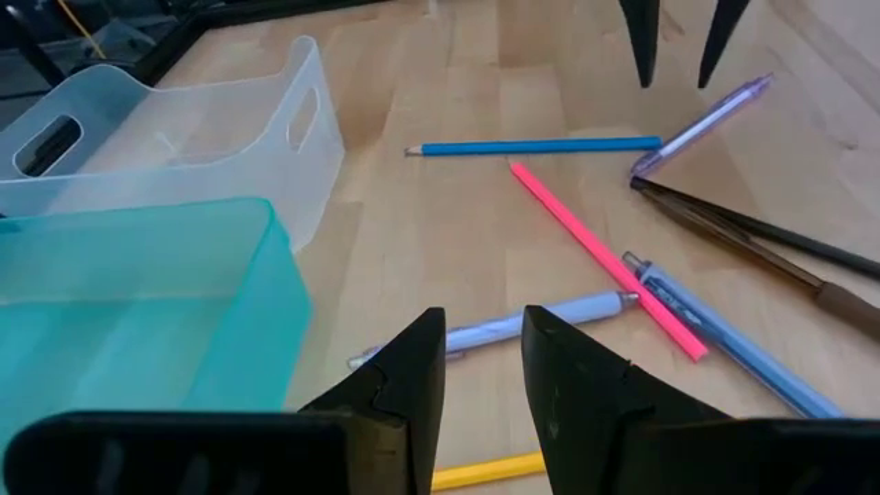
In 3D, how far are the fingertips from the lavender pen at column 752, row 88 (millimetres)? Roughly is fine.
=> 312mm
In 3D, how far are the fingertips from the blue pen at column 689, row 308 (millimetres)? Roughly is fine.
=> 137mm
In 3D, how far are the fingertips from the pink-red stick at column 602, row 256 (millimetres)? Roughly is fine.
=> 144mm
